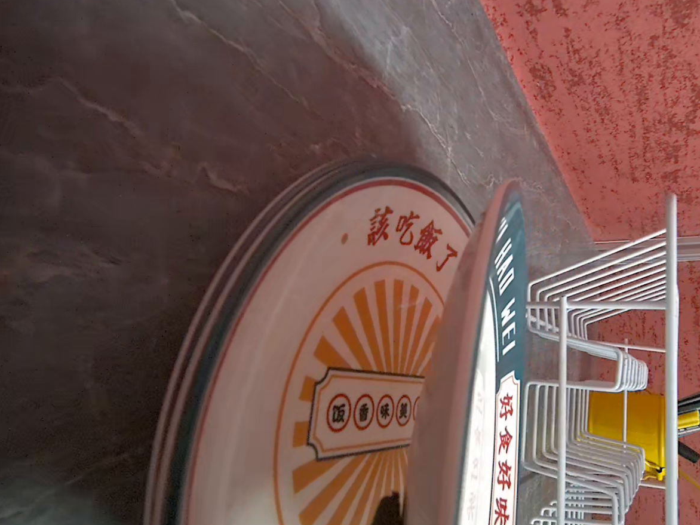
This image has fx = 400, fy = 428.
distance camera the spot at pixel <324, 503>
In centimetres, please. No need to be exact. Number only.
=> 14
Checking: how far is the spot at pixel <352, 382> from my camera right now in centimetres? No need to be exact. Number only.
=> 15
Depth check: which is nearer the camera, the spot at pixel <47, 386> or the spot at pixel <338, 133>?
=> spot at pixel <47, 386>
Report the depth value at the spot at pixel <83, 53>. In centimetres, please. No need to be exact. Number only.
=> 11
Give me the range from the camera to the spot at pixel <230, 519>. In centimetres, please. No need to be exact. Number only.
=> 11
